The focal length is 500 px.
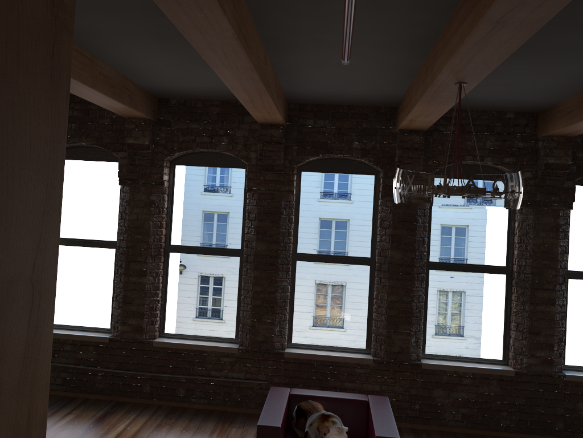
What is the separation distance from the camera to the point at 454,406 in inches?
209

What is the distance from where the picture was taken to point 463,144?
5.35 meters

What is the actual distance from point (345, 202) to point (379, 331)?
1446mm

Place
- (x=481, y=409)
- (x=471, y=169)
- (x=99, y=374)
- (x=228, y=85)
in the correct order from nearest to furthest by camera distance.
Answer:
(x=471, y=169) → (x=228, y=85) → (x=481, y=409) → (x=99, y=374)

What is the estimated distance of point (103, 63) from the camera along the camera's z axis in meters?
4.31

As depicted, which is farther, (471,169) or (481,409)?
(481,409)

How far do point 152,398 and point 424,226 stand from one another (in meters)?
3.54

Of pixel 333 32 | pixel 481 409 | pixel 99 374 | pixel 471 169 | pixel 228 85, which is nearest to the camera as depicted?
pixel 471 169

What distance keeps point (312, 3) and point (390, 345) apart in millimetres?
3824

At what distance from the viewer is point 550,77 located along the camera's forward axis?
399 cm

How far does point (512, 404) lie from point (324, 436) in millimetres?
2544

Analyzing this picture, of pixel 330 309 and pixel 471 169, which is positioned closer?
pixel 471 169

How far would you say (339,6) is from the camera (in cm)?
285

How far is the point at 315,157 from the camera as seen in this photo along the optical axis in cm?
548

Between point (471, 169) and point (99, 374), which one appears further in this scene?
point (99, 374)

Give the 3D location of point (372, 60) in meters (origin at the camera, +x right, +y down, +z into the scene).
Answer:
(0.61, -1.02, 3.83)

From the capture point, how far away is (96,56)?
4.13 m

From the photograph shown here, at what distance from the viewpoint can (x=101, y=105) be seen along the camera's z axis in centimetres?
484

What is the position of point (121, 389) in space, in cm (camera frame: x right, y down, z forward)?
(-190, 216, 563)

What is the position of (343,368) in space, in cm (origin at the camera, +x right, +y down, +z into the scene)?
(55, 186, 542)

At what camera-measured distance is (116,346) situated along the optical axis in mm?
5642

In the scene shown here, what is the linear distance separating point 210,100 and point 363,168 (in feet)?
6.09

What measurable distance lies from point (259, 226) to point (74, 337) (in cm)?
245
